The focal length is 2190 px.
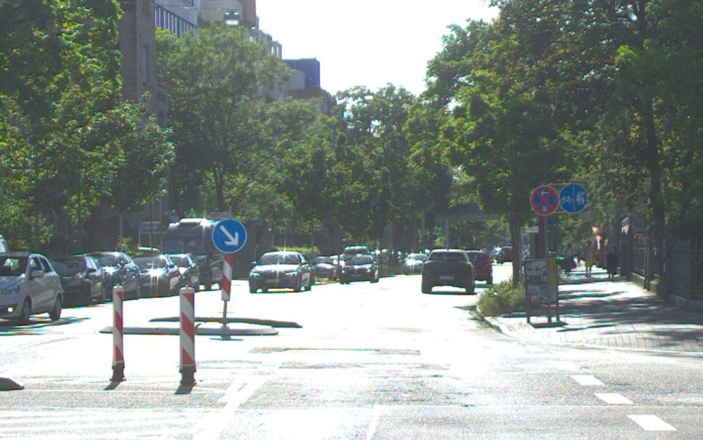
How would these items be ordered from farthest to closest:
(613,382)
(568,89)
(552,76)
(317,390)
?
1. (552,76)
2. (568,89)
3. (613,382)
4. (317,390)

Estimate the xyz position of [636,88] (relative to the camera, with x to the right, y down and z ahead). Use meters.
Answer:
(7.26, -3.34, 55.83)

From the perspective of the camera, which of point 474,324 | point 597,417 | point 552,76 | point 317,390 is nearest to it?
point 597,417

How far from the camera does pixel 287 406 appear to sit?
19.9m

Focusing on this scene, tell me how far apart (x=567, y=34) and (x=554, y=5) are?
2255 mm

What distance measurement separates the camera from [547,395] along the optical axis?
2094cm

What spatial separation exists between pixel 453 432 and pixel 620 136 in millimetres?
39897

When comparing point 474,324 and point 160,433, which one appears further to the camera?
point 474,324

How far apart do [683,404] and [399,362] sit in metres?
7.01

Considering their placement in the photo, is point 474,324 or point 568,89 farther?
point 568,89

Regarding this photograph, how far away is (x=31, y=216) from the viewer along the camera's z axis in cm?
7943

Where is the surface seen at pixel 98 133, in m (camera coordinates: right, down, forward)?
(-8.01, -2.72, 69.84)

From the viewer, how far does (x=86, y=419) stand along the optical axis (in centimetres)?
1815

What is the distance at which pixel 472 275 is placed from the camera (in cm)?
7549

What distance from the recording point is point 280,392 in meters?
21.7

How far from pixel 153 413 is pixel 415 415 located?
2.27 m

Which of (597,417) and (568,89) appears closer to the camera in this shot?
(597,417)

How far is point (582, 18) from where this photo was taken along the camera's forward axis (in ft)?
185

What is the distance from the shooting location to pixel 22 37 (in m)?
50.0

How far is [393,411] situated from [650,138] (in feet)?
142

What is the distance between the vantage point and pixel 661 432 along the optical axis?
1718 cm

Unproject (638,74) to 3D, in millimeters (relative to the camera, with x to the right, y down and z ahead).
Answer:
(7416, -3737, 56624)

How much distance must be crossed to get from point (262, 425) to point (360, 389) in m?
4.20
